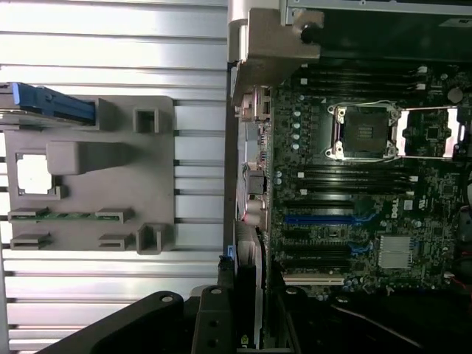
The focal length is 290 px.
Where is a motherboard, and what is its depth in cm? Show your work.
Location: (364, 141)
Opposite edges: (362, 291), (366, 63)
Span in the image = sqrt((366 - 362)^2 + (291 - 63)^2) = 228 px
True span: about 30.4 cm
Depth = focal length * true span / span in the image = 290 * 30.4 / 228 = 38.7 cm
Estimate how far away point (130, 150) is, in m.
0.384
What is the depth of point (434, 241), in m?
0.396
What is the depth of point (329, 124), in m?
0.372
